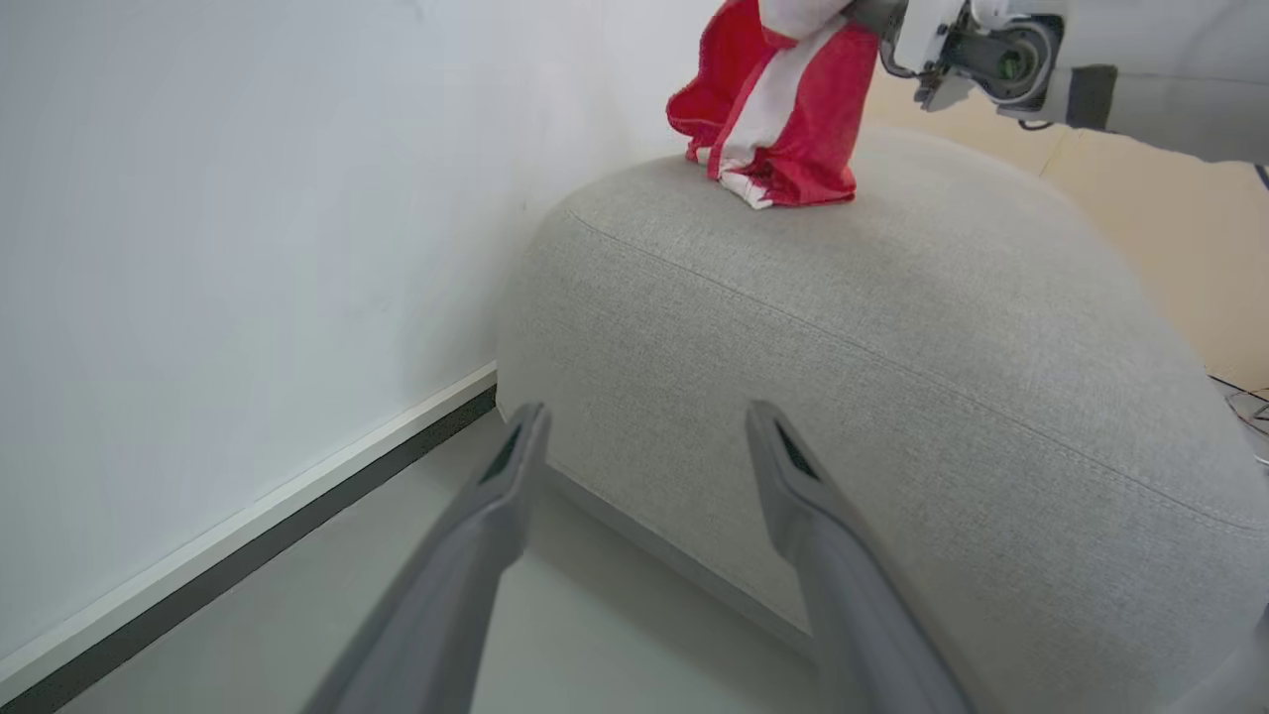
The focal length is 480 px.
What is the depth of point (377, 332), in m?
0.431
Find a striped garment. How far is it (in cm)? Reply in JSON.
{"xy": [783, 119], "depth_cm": 35.6}
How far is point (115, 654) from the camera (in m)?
0.338
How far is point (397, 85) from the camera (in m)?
0.344
